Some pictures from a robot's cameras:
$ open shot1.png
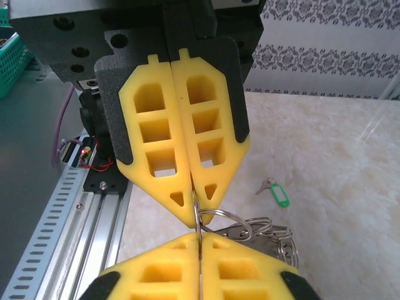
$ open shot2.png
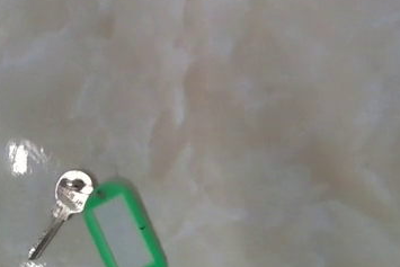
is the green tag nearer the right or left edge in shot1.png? Right.
